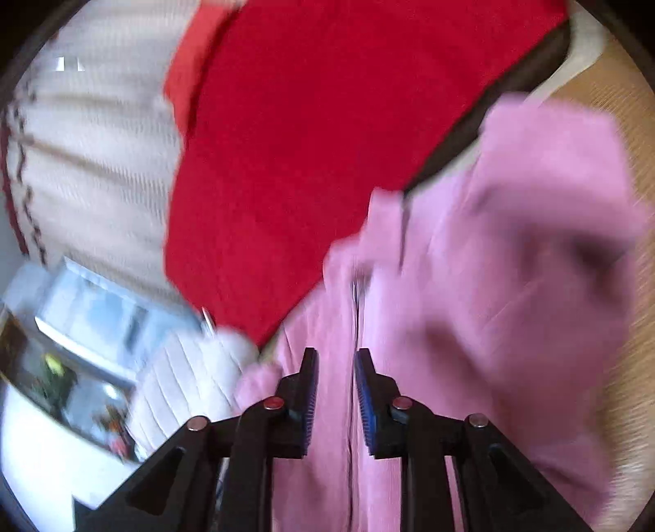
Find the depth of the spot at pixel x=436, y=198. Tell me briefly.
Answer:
I'd estimate 8.5 in.
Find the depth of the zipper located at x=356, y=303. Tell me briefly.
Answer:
I'd estimate 10.9 in.
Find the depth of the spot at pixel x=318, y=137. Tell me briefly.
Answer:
I'd estimate 14.2 in.
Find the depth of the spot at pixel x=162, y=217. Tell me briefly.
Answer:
I'd estimate 37.3 in.
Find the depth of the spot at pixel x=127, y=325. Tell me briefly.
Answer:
I'd estimate 44.9 in.
